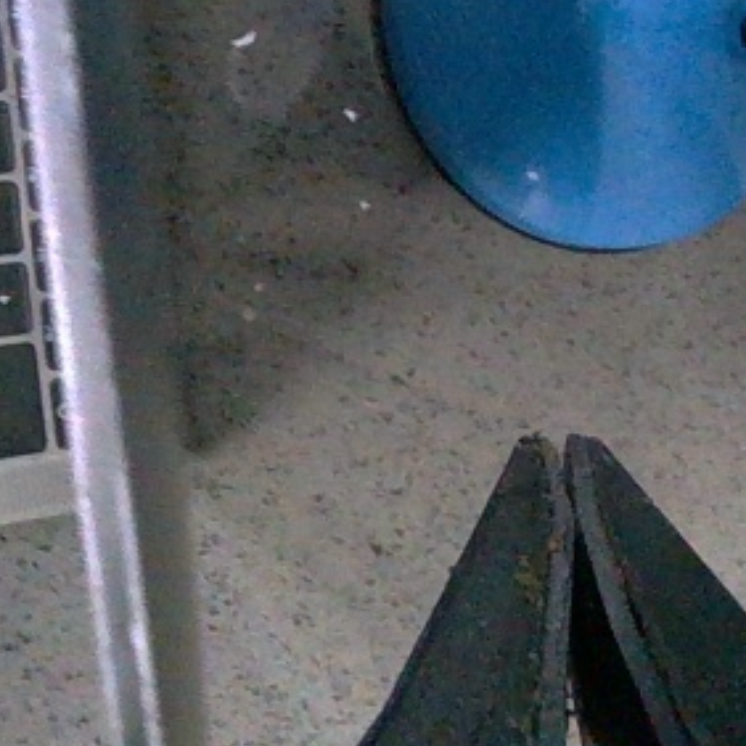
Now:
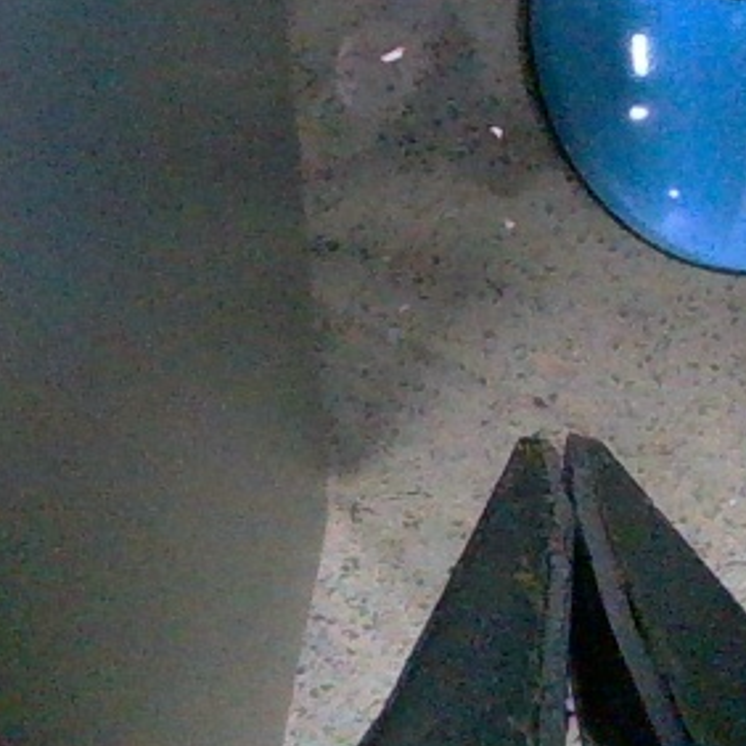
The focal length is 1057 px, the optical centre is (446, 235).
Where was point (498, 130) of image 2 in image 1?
[351, 114]
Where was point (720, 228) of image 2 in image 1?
[574, 208]
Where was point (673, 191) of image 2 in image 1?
[528, 172]
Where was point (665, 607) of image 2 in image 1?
on the gripper
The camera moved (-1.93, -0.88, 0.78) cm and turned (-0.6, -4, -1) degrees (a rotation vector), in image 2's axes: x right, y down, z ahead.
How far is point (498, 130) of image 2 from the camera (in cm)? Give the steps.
Match in image 1: (351, 114)
Lens distortion: small
Corrected for the turn = (351, 114) rotated by (0.6, 4, 1) degrees = (427, 102)
Disparity in x = 427 - 498 = -71 px
Pixels from centre = 427 - 446 = -19 px
Depth = (focal length * move right - pixels from centre * move ahead) / disparity = (1057 * (-1.93) - (-19) * 0.78) / (-71) = (-2040.01 - (-14.82)) / (-71) = -2025.19 / (-71) = 28.5 cm
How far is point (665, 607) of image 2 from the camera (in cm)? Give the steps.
Match in image 1: it moves with the camera, so can't triangulate
Depth by eye: about 7.5 cm
